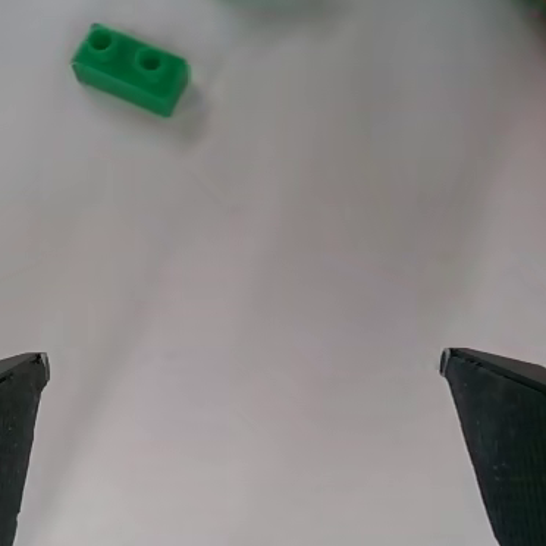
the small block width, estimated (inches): 0.7
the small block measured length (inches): 1.3
